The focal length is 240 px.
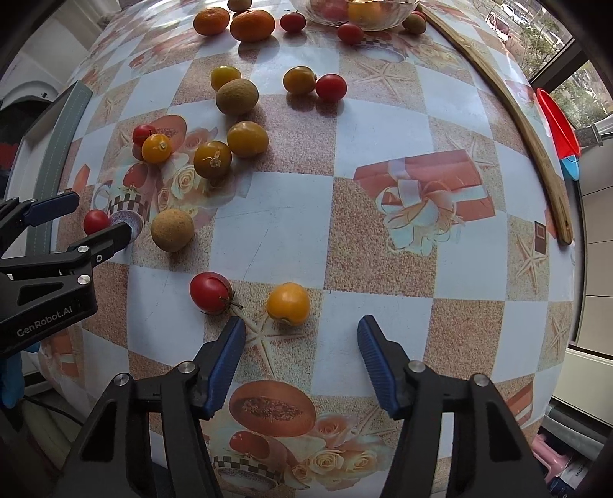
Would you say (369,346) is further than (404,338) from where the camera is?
No

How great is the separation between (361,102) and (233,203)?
11.0 cm

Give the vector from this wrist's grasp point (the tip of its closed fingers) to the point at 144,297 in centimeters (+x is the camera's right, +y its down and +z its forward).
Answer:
(-10.4, -1.3, 0.1)

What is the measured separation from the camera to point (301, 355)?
0.405 feet

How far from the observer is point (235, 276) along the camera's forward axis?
5.03 inches

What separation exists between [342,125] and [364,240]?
0.245 ft

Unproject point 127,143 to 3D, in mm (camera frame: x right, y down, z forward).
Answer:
(-144, -99, 138)

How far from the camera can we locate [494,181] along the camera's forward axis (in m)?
0.122

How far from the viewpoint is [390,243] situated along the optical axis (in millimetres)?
124

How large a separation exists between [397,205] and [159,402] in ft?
0.482

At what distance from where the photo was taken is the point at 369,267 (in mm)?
124

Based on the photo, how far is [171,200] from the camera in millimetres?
132

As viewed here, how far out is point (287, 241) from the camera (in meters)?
0.127

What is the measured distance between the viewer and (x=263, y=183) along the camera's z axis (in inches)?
5.08

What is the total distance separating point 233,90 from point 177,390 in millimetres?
152

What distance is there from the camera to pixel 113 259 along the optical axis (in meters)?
0.133

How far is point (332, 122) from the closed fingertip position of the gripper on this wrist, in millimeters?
126

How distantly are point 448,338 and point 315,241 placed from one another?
0.334ft

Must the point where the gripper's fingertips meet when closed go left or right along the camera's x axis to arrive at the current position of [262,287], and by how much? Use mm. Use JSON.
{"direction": "left", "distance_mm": 22}

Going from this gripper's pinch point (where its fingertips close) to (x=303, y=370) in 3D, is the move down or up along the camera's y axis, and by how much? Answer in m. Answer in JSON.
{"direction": "down", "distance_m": 0.025}

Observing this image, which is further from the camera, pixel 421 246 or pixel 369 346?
pixel 421 246

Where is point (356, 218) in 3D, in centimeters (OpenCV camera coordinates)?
(3.1, -2.4, 12.6)

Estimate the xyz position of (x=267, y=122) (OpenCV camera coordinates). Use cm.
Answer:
(-2.2, -8.9, 13.2)

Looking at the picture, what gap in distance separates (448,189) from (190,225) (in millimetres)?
157

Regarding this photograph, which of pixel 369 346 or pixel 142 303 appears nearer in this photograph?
pixel 369 346
